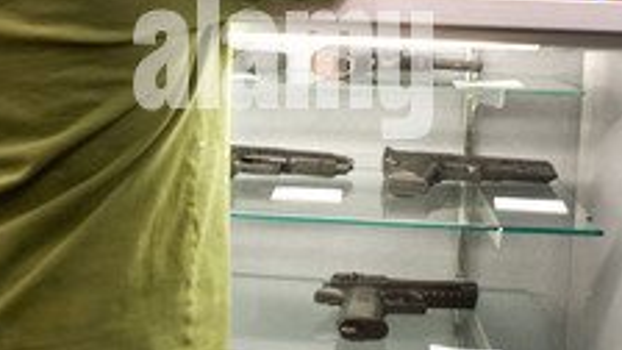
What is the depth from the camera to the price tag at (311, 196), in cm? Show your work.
Edge pixels: (271, 193), (343, 197)
Physical size parallel to the image plane ≈ 14.0 cm
Size in pixels = sqrt((343 - 271)^2 + (197 - 193)^2) = 72 px
Focal length ≈ 880 px
Depth = focal length * physical size / size in pixels = 880 * 14.0 / 72 = 171.1 cm
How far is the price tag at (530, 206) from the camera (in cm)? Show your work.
Edge pixels: (493, 203), (568, 208)
Physical size parallel to the image plane ≈ 14.3 cm
Size in pixels = sqrt((568 - 493)^2 + (208 - 203)^2) = 75 px
Depth = focal length * physical size / size in pixels = 880 * 14.3 / 75 = 167.8 cm
